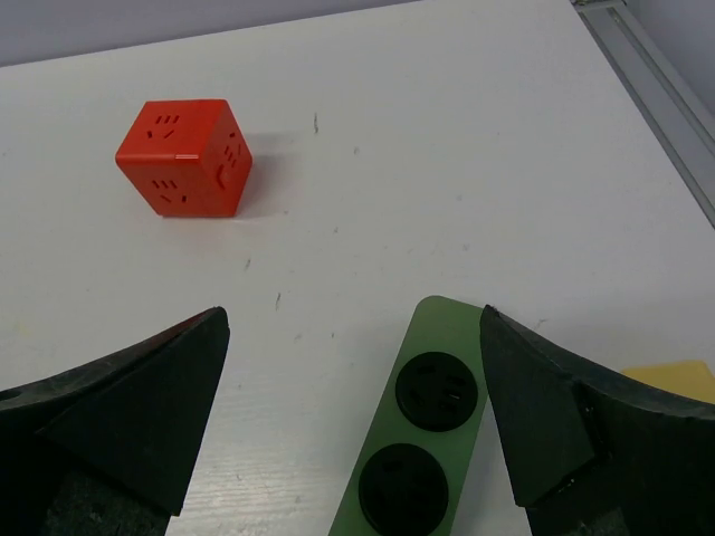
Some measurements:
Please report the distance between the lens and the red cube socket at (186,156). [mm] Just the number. 264
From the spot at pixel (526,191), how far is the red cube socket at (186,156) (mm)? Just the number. 218
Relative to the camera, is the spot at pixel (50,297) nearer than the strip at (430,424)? Nope
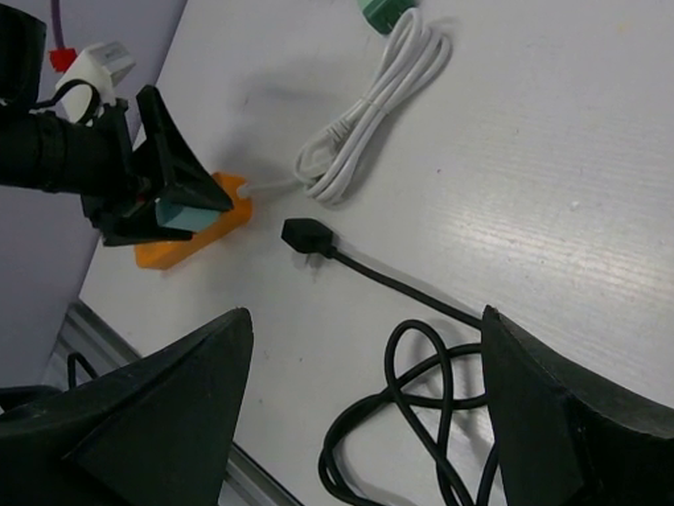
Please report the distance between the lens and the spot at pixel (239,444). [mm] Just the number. 470
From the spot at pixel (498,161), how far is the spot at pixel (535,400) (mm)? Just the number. 295
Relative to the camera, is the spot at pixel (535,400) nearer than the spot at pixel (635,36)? Yep
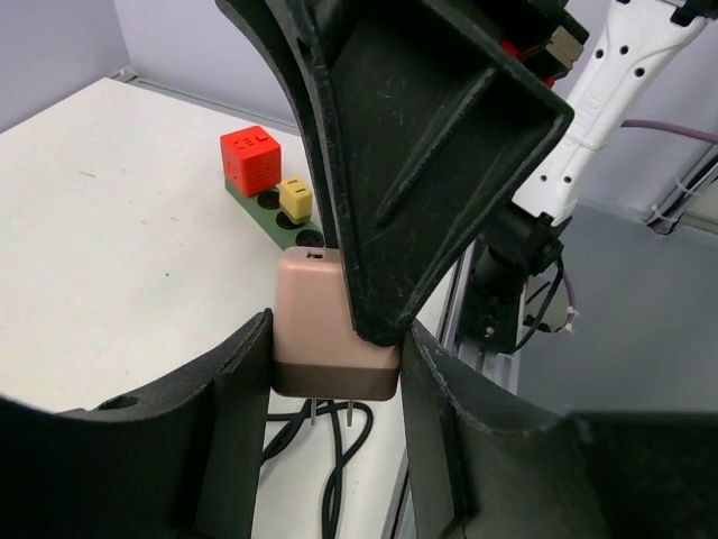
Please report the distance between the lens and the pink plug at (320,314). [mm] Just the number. 128
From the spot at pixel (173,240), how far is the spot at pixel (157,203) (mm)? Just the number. 76
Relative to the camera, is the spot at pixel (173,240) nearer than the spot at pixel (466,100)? Nope
